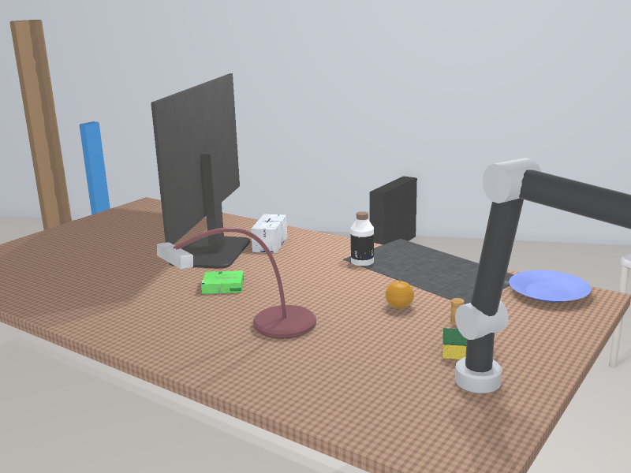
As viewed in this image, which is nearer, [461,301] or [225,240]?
[461,301]

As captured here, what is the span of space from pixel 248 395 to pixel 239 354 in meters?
0.151

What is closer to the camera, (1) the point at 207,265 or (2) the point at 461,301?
(2) the point at 461,301

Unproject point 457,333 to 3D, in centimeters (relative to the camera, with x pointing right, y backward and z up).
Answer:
(27.4, -134.6, -18.7)

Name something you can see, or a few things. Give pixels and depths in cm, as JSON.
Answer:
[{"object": "box", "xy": [222, 282], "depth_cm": 164.1}, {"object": "monitor", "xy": [198, 167], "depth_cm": 177.6}, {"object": "plate", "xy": [550, 285], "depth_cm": 162.9}]

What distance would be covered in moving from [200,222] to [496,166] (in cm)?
126.9

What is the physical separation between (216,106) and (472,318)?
1013mm

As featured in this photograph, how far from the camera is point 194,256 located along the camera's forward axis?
6.080 feet

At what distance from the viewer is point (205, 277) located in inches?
65.96

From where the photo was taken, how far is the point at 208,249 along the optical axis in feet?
6.238

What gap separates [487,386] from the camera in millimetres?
1205

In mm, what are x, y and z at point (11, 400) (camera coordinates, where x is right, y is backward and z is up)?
(-1156, -2661, -625)

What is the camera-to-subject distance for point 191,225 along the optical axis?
1745 mm

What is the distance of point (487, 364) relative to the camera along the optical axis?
1211 mm

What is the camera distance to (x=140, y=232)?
2080mm

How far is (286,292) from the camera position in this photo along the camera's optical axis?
5.394 ft

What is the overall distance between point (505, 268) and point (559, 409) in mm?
259

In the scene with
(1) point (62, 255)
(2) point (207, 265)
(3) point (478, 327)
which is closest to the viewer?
(3) point (478, 327)
